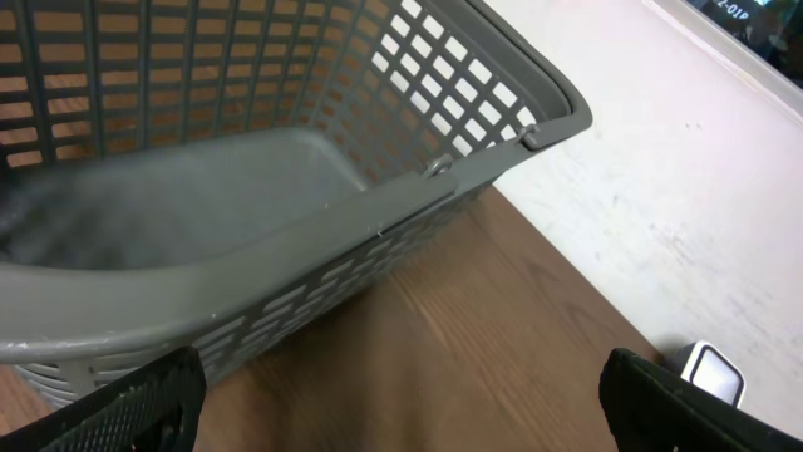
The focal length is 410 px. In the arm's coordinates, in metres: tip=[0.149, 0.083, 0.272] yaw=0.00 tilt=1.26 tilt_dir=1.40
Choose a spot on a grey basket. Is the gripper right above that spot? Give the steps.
Grey basket: at (422, 88)
Going straight down, the gripper lands: below the image
Gap right in the image ≈ 0.073 m
Gap up in the image ≈ 0.372 m
Image right, in the arm's axes = (cos(yaw), sin(yaw)) = (cos(0.00), sin(0.00)) = (1.000, 0.000)
Image up, in the arm's axes = (-sin(yaw), cos(yaw)) = (0.000, 1.000)
Move = gap right * image right + gap up * image up = 0.073 * (1.000, 0.000) + 0.372 * (0.000, 1.000) = (0.073, 0.372) m
Goal = tip + move = (0.149, 0.083) + (0.073, 0.372) = (0.222, 0.455) m
Length of the move = sqrt(0.073^2 + 0.372^2) = 0.379 m
Lined up (within 0.02 m)? 0.379 >= 0.02, so no
